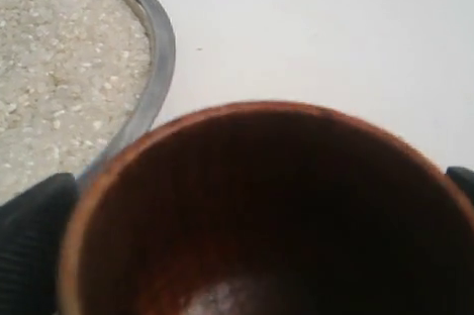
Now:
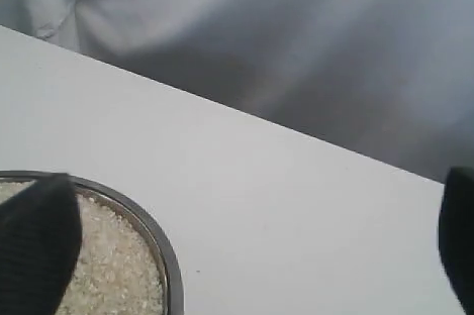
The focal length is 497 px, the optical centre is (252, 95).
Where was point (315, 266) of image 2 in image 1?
[346, 39]
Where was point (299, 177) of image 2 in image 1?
out of view
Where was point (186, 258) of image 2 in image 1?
[185, 38]
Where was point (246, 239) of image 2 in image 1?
[258, 20]
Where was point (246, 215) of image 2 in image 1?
out of view
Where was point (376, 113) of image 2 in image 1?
out of view
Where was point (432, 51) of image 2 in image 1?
out of view
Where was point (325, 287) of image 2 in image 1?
[360, 57]
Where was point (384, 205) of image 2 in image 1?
out of view
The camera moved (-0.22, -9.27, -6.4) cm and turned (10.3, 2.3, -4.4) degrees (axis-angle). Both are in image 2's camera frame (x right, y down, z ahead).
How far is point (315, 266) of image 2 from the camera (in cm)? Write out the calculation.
Match in image 1: (346, 39)
Lens distortion: small
Corrected for the turn = (346, 39) rotated by (-10.3, -2.3, 4.4) degrees = (326, 135)
Disparity in y = 135 - 266 = -131 px
Pixels from centre = 135 - 95 = 40 px
Depth = (focal length · move down - pixels from centre · move ahead) / disparity = (497 · (-9.27) - 40 · (-6.4)) / (-131) = (-4607.19 - (-256)) / (-131) = -4351.19 / (-131) = 33.2 cm
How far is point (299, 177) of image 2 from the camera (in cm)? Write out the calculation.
Match in image 1: out of view, so can't triangulate
Estimated depth ≈ 41.6 cm
